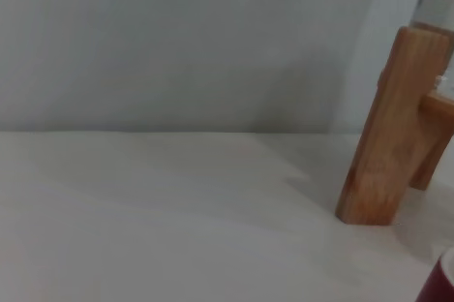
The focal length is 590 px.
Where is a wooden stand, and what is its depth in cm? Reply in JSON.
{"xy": [410, 126], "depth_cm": 40.3}
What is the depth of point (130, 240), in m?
0.330
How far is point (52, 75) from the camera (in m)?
0.454
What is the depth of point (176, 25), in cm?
49.1
